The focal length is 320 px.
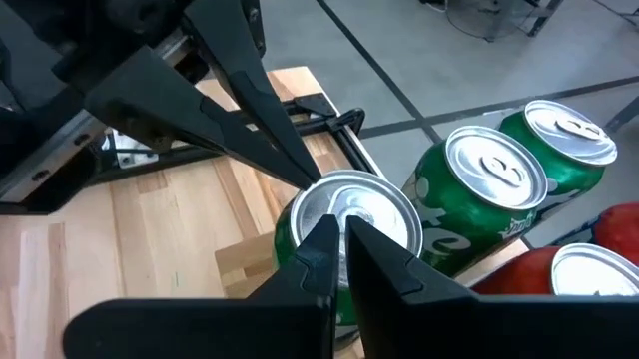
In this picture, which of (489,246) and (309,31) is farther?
(309,31)

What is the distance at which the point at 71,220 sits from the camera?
1.323 feet

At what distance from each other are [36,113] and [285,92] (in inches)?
20.50

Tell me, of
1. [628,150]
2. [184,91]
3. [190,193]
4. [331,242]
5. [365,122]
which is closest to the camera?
[331,242]

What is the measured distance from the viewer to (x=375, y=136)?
1804mm

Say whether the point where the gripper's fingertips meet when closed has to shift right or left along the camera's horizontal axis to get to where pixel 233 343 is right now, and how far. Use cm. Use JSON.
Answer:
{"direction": "left", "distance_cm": 2.0}

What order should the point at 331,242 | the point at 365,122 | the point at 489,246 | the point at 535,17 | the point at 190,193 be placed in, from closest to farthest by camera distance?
the point at 331,242, the point at 489,246, the point at 190,193, the point at 365,122, the point at 535,17

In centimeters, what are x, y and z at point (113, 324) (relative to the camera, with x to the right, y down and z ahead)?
(-2.2, 1.6, 3.4)

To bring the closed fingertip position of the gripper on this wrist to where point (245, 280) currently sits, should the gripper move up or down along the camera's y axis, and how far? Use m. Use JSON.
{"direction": "down", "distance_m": 0.056}

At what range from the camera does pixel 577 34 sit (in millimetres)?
3069

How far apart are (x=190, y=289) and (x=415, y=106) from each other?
190.2cm

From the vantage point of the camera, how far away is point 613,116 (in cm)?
228.8

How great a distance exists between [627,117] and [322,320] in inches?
116.25

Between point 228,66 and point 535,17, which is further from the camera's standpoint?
point 535,17

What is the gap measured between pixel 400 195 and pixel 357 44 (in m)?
2.443

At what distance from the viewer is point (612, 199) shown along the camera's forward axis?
1768 mm

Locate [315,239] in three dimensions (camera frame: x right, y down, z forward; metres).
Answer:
(0.000, 0.017, 0.085)

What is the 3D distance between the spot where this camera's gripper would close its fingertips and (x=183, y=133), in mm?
77

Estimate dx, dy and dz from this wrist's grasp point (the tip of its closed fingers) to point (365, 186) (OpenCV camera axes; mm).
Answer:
(11, -14, 36)

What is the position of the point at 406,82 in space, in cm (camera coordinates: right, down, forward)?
(60.4, -62.9, 216.8)

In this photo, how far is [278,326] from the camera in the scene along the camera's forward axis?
3.4 cm

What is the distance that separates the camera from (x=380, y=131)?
6.031ft

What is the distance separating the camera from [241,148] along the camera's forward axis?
122mm

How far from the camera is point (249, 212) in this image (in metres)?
0.453

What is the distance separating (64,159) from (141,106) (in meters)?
0.047

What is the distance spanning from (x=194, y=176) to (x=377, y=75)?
1.916 meters
